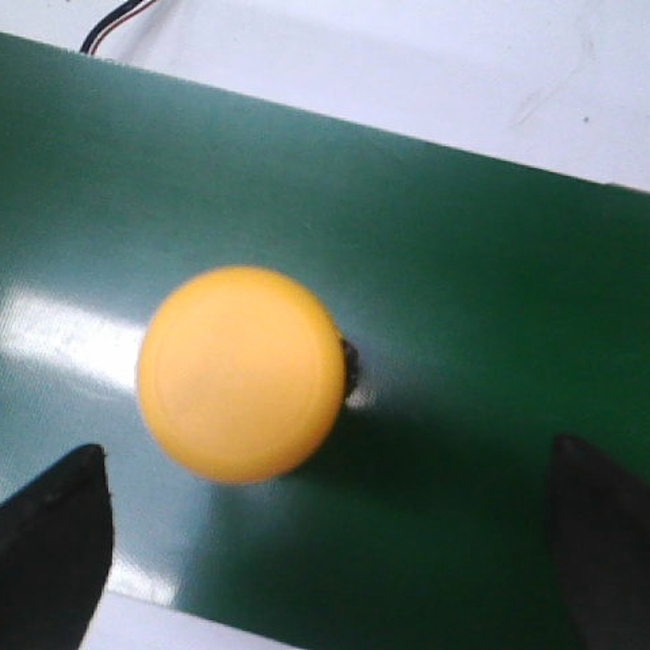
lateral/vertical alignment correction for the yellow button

Left 1.7 centimetres, up 2.3 centimetres.

